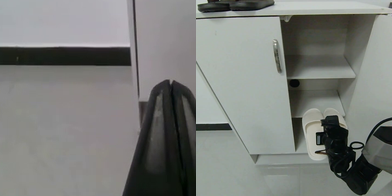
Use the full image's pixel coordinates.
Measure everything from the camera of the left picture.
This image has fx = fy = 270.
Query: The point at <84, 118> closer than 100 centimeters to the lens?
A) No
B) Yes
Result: B
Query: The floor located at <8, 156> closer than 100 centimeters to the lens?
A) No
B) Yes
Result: B
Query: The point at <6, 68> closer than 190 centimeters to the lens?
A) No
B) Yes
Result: B
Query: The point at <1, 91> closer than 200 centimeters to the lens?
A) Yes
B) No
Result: A
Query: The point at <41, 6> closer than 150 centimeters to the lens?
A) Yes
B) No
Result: A
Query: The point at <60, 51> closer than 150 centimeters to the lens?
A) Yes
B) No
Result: A
